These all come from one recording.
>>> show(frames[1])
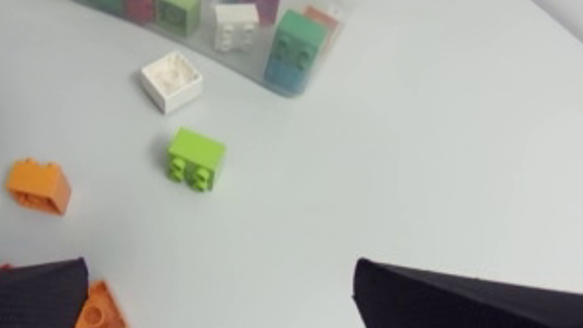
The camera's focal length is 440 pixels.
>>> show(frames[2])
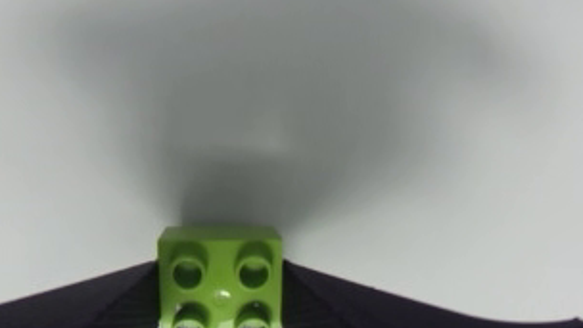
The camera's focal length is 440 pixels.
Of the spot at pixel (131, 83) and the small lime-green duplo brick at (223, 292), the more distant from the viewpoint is the spot at pixel (131, 83).
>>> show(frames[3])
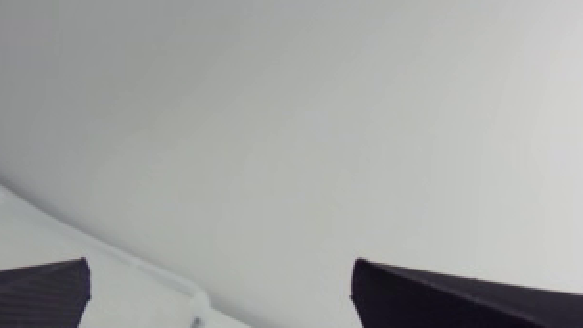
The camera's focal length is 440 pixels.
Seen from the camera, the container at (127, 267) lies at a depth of 32.7 cm.
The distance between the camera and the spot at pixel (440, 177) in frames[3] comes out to 50.8 cm.
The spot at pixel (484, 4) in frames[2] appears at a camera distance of 14.5 cm.
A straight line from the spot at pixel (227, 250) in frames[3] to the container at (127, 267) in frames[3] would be 26.4 cm long.
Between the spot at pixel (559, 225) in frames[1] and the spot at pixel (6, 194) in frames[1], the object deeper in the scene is the spot at pixel (559, 225) in frames[1].
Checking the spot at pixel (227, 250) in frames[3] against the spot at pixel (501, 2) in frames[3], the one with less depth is the spot at pixel (501, 2) in frames[3].
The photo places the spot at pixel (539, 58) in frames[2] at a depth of 14.9 cm.
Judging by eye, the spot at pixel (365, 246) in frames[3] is 54.5 cm from the camera.
